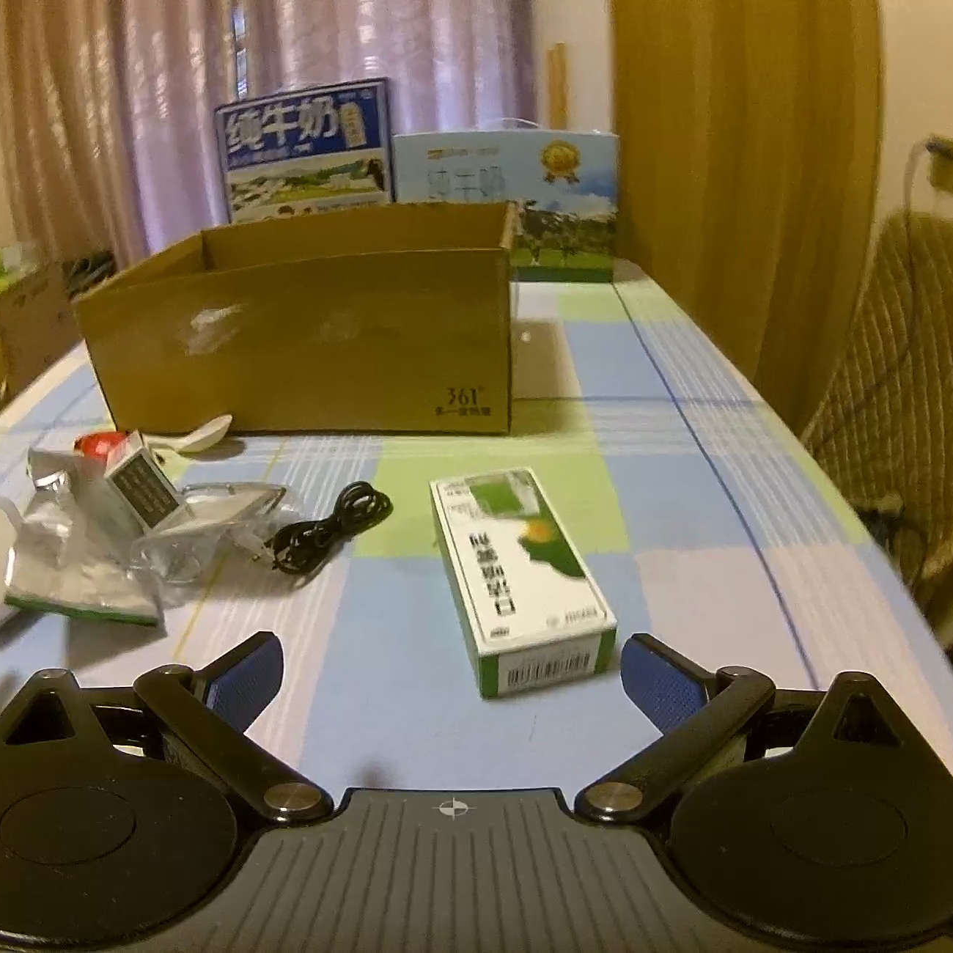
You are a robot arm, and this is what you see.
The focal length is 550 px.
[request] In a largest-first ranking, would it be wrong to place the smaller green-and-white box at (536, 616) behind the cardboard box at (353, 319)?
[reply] No
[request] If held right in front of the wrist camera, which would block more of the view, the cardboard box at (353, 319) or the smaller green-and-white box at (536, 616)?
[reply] The cardboard box
